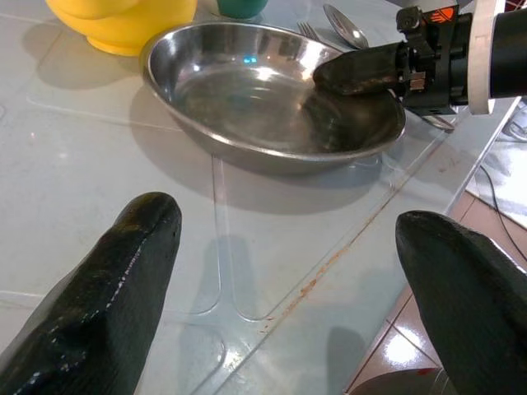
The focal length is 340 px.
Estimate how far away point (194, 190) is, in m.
0.165
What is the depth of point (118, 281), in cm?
6.1
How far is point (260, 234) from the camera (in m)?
0.155
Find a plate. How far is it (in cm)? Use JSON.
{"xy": [272, 99], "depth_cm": 24.4}
